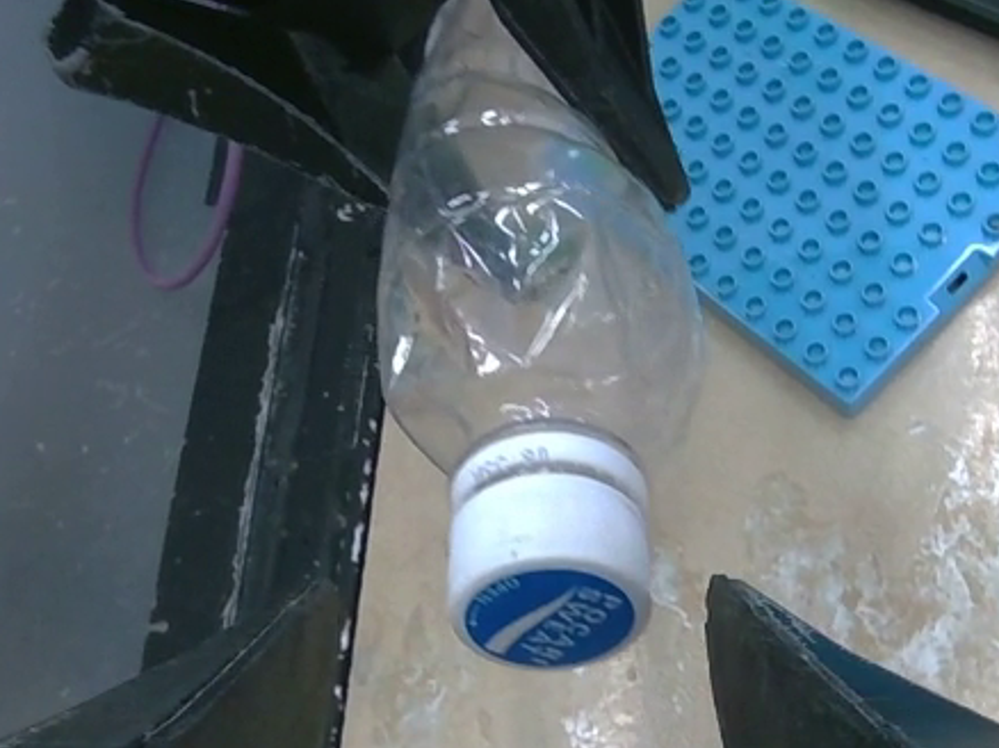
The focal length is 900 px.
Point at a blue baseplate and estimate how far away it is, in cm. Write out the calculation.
Location: (851, 185)
Opposite edges: (712, 303), (903, 59)
Span in the image = sqrt((903 - 712)**2 + (303 - 59)**2) = 310 px
Real span ~ 12.6 cm
Depth = focal length * real span / span in the image = 900 * 12.6 / 310 = 36.6 cm
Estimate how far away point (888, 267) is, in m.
0.35
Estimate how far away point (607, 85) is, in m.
0.19
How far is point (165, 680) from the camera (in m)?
0.10
